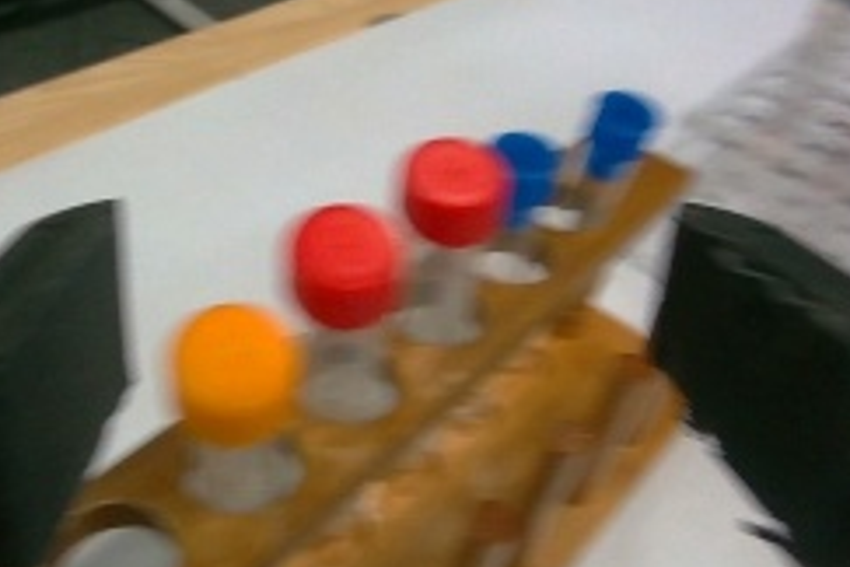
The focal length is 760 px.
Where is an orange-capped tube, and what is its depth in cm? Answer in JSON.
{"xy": [236, 358], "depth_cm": 11.7}
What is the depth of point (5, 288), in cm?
7.2
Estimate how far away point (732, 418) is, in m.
0.079
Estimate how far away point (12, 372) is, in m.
0.064
